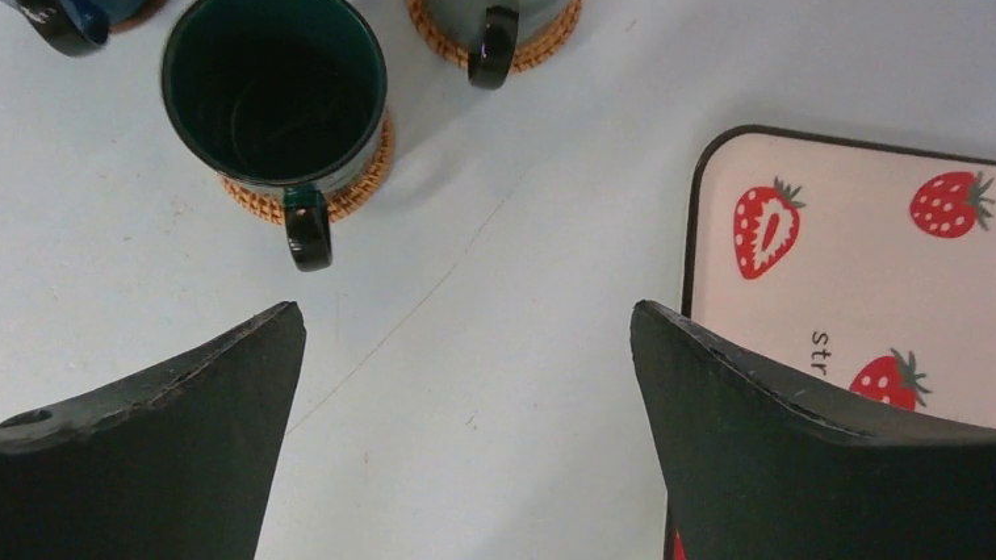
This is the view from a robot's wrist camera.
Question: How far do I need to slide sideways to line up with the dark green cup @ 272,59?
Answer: 101 millimeters left

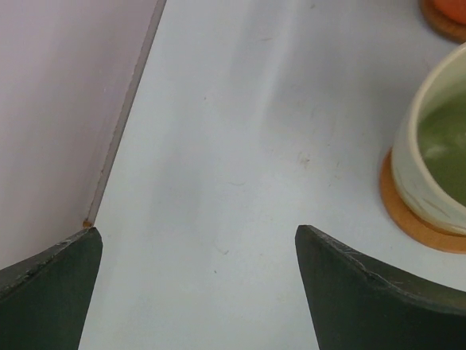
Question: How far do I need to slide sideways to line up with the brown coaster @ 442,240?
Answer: 152 millimeters right

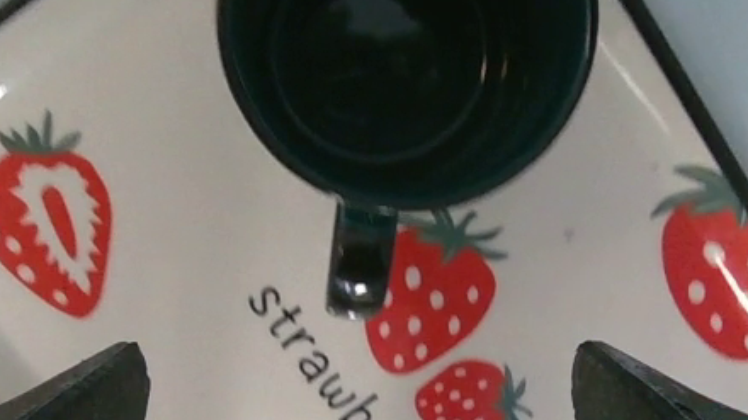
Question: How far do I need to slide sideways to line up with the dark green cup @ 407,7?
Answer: 15 millimeters right

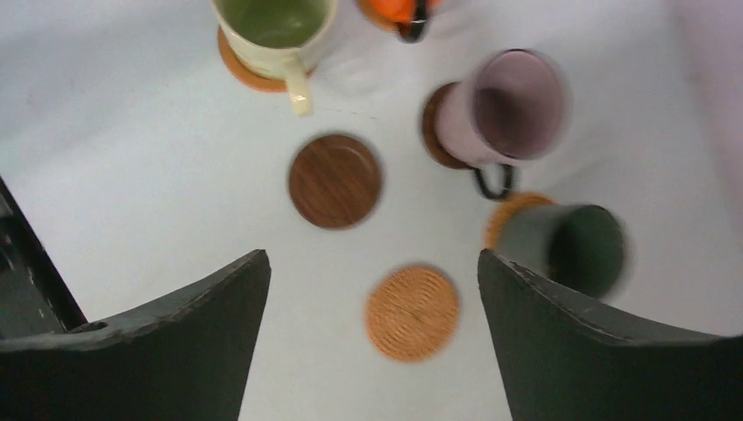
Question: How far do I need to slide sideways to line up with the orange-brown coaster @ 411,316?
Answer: 38 millimeters right

